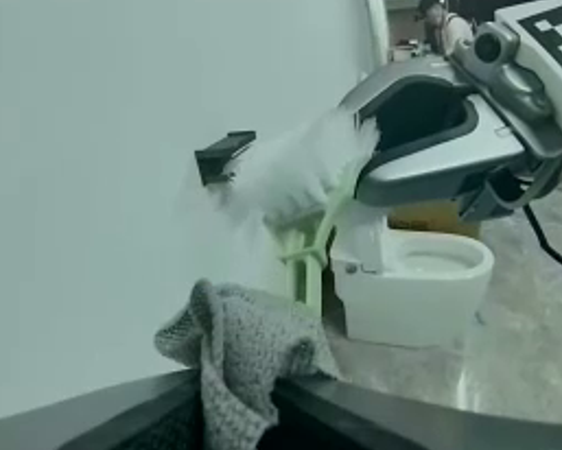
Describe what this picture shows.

A gripper holds a grey knitted cloth near a fluffy white duster-like object with a pale green handle, with another robot gripper, a white toilet and a person in the background.

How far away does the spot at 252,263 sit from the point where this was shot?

Looks like 1070 mm.

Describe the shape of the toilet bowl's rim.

A rounded oval.

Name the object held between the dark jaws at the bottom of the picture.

It is a grey, knitted-looking cloth.

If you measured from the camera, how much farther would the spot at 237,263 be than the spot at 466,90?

Something like 777 mm.

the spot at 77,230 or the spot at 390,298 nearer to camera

The spot at 77,230 is closer.

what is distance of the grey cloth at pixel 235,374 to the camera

98 mm.

